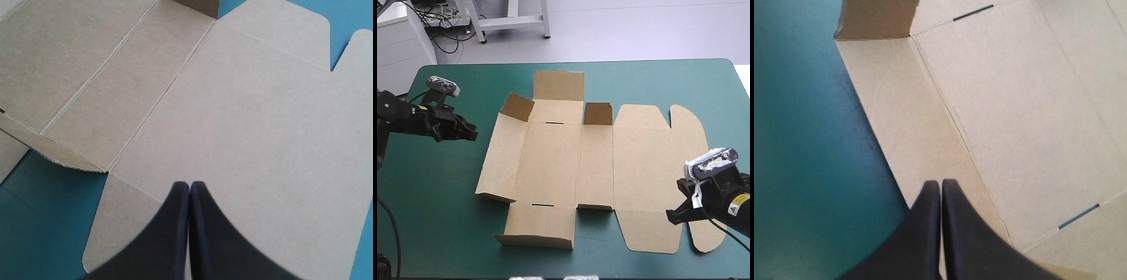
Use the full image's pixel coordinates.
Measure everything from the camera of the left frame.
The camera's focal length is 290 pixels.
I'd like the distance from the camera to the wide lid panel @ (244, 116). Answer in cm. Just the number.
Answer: 37.8
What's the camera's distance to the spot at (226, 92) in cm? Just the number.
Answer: 39.1
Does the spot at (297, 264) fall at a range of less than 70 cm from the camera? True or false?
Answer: true
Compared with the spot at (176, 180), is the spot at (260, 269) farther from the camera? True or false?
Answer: false
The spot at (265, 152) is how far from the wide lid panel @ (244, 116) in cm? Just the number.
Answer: 5.4
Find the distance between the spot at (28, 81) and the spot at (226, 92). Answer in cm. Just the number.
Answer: 26.5
